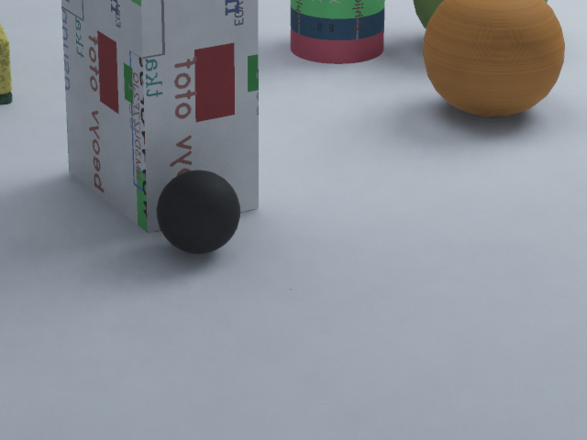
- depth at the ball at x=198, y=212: 90.9 cm
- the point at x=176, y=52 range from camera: 92.6 cm
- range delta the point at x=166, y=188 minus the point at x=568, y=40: -31.2 cm
